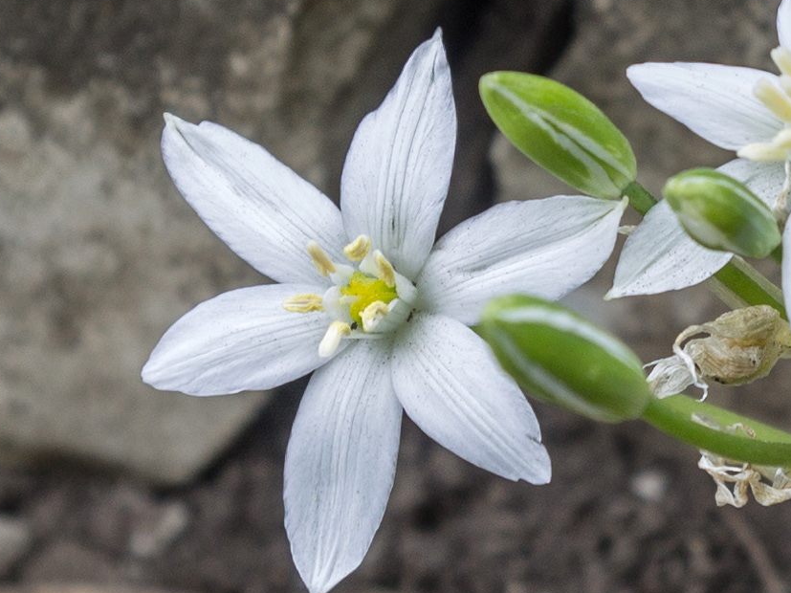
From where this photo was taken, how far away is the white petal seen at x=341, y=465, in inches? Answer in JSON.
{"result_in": 4.9}
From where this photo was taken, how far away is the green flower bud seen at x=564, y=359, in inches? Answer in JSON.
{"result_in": 4.4}
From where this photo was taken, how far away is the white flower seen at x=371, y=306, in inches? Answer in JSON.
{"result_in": 5.0}
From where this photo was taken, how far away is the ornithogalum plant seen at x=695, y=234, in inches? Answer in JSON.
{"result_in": 4.6}
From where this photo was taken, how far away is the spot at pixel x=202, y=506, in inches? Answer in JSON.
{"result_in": 7.6}
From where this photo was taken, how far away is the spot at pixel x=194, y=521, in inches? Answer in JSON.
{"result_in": 7.6}
